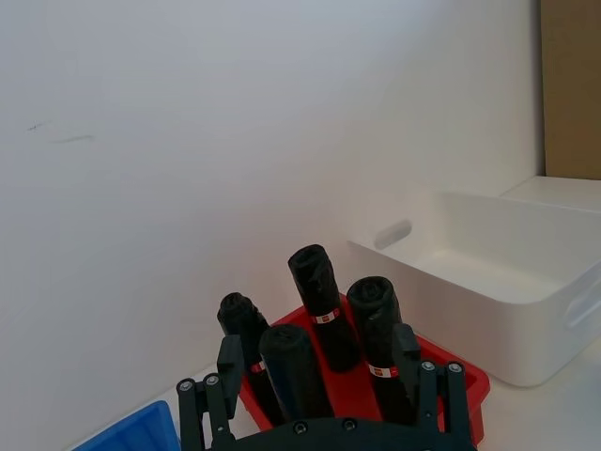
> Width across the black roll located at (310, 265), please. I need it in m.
0.036 meters
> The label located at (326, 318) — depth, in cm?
41.4 centimeters
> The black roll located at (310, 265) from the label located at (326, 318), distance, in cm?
6.9 centimeters
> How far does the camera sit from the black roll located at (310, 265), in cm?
39.1 centimeters
